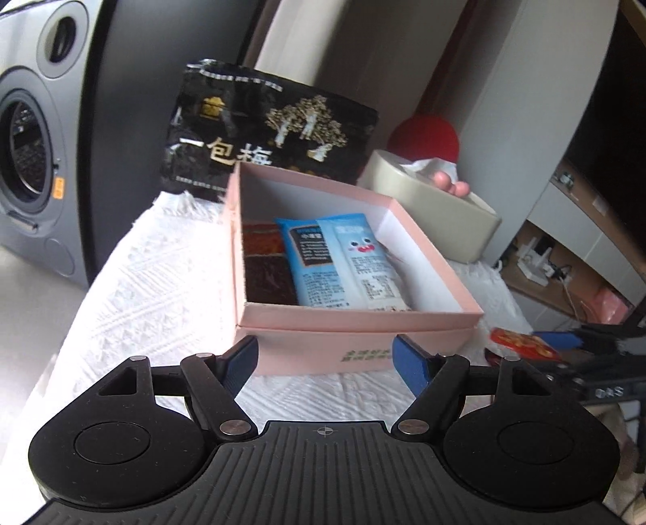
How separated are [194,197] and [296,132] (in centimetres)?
14.2

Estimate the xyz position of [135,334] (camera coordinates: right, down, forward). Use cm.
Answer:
(-12.8, 4.6, 17.4)

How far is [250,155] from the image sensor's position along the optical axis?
32.4 cm

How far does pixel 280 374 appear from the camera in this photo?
194 millimetres

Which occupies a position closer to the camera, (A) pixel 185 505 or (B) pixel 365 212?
(A) pixel 185 505

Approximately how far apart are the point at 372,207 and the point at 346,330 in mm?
208

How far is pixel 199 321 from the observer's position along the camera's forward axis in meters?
0.205

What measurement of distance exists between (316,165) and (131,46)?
46.9 cm

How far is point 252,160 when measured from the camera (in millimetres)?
326

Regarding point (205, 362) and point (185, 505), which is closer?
point (185, 505)

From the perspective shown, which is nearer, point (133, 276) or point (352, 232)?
point (133, 276)

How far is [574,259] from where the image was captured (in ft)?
4.894

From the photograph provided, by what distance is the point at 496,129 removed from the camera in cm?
84.2

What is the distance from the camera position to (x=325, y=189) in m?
0.322

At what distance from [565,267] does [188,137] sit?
7.016 feet

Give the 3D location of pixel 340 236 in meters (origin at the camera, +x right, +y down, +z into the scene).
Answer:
(0.015, -0.027, 0.268)

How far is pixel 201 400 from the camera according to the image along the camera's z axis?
68 millimetres

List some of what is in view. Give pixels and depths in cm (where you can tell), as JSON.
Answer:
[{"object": "beige tissue holder", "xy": [428, 214], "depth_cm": 39.2}, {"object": "red packet", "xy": [523, 343], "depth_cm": 21.8}, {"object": "pink box", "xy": [363, 347], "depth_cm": 19.4}, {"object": "washing machine", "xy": [32, 162]}, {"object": "blue snack pack", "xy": [343, 267], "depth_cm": 24.1}, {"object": "large black snack bag", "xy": [263, 141], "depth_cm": 32.2}]
